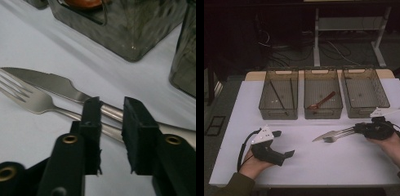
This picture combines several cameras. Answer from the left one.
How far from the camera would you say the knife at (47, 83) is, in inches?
7.2 inches
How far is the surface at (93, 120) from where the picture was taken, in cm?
7.9 centimetres
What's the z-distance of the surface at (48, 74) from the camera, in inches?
7.5 inches
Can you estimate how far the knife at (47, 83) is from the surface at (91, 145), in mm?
122 millimetres
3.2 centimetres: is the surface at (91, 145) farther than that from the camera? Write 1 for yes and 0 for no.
1
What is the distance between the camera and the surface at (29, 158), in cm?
14.4 centimetres
